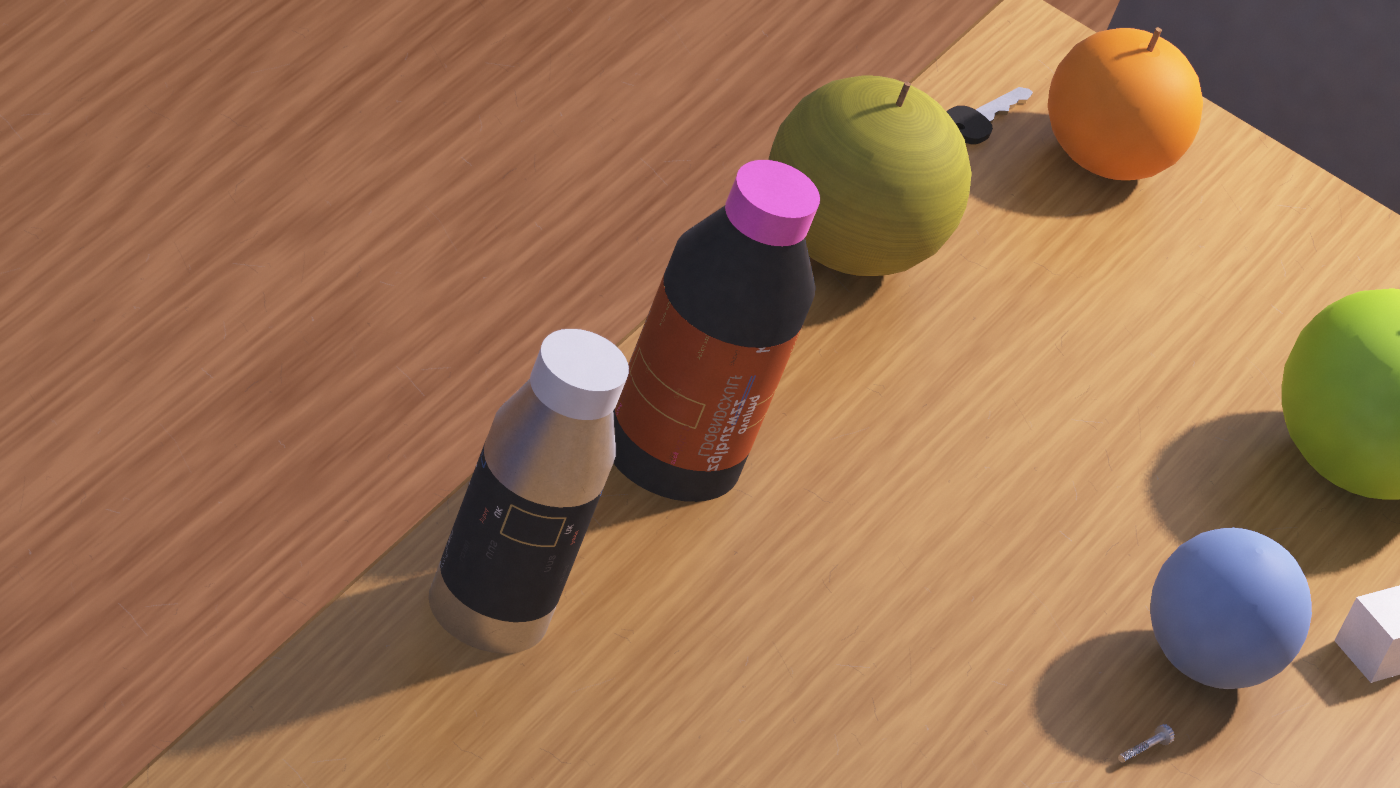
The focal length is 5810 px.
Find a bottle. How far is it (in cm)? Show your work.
Location: (718, 338)
Edge pixels: (653, 302), (789, 356)
Size in pixels = √((789 - 653)² + (356 - 302)²) = 146 px
Real size ≈ 5.1 cm
Distance from the camera = focal length · real size / size in pixels = 5810 · 5.1 / 146 = 203.0 cm
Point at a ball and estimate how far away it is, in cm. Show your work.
Location: (1230, 608)
Edge pixels: (1150, 608), (1311, 608)
Size in pixels = 1311 - 1150 = 161 px
Real size ≈ 5.6 cm
Distance from the camera = focal length · real size / size in pixels = 5810 · 5.6 / 161 = 202.1 cm
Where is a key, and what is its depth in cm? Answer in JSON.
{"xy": [984, 115], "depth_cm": 227.4}
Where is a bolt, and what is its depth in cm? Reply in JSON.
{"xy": [1160, 737], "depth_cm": 202.4}
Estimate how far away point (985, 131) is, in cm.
226.5
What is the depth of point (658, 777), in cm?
193.9
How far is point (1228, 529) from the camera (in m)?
2.046
